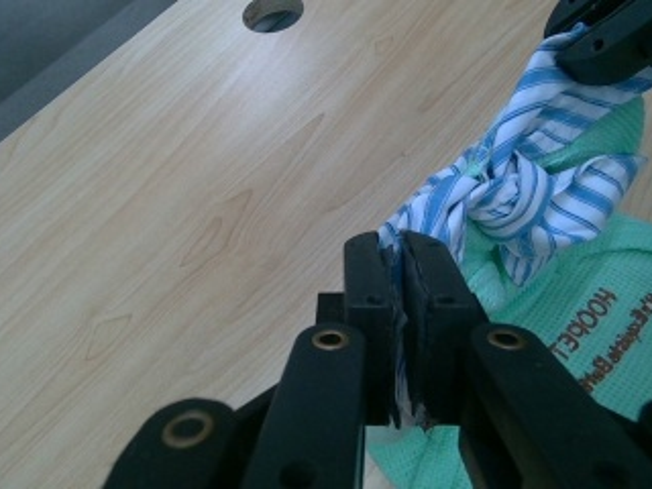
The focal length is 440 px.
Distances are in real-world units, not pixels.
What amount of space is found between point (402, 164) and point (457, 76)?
0.080m

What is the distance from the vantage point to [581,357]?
0.199 meters

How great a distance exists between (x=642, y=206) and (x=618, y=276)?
0.048m

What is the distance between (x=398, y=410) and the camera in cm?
8.5

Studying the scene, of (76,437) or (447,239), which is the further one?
(76,437)

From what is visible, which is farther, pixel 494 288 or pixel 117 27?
pixel 117 27

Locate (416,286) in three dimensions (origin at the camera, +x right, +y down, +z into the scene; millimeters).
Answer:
(17, 8, 83)

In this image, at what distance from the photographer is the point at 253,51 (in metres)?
0.330

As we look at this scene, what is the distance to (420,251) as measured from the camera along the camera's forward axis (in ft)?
0.293

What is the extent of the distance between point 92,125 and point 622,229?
0.344m

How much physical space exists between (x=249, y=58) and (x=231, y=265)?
16.7cm

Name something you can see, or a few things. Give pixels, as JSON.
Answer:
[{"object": "striped ties", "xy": [524, 174]}]

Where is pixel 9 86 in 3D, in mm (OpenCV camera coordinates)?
(-845, -422, 1209)

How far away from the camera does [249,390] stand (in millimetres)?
221

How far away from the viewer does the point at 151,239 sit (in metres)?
0.270

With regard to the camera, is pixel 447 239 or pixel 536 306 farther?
pixel 536 306

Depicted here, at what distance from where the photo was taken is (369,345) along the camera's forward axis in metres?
0.076

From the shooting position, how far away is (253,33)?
34.0 cm
